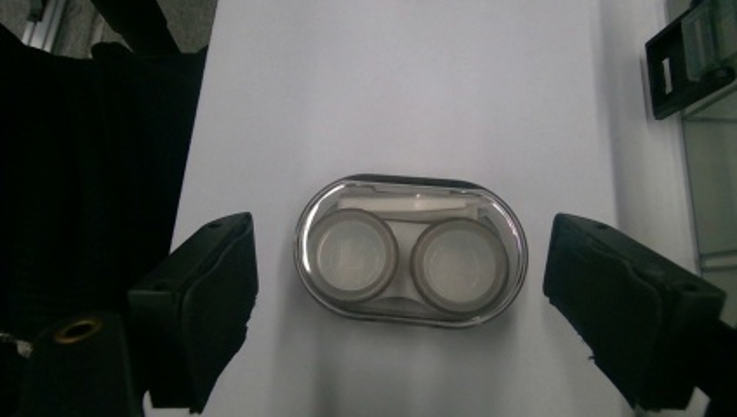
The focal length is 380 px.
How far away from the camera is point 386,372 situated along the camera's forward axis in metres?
0.114

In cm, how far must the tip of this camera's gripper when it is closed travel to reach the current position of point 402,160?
2.8

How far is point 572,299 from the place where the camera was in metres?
0.083

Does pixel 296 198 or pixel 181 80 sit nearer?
pixel 296 198

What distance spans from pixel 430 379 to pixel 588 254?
2.39 inches

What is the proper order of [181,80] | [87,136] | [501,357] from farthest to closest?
[181,80] → [87,136] → [501,357]

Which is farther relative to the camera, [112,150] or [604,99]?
[112,150]

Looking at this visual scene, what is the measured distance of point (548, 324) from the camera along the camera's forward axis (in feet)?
0.373

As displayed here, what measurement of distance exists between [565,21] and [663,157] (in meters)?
0.058

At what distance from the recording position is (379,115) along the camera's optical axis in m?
0.132

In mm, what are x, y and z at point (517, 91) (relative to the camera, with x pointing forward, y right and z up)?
(131, 52, 41)

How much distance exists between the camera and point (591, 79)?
0.426 feet

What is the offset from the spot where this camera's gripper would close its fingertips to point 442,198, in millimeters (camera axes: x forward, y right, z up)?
(-6, 12, 9)

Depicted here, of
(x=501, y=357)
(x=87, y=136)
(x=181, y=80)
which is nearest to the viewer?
(x=501, y=357)

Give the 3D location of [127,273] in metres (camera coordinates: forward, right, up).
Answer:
(0.170, -0.108, -0.030)

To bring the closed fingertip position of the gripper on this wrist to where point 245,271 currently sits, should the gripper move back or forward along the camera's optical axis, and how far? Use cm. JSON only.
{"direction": "back", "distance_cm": 2.8}

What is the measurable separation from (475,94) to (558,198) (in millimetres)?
45

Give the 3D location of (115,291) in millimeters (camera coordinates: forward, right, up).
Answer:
(164, -110, -36)

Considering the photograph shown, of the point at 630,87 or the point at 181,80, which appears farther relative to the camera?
the point at 181,80

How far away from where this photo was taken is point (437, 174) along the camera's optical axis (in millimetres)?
126

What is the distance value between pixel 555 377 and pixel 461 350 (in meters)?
0.028

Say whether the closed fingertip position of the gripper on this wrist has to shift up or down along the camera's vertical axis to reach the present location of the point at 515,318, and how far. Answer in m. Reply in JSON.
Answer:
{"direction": "down", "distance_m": 0.027}

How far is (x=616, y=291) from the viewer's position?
2.76 inches

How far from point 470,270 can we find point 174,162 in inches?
7.33

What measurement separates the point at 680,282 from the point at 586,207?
63 mm

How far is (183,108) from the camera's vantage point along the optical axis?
23.9cm

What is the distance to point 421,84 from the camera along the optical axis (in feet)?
0.438
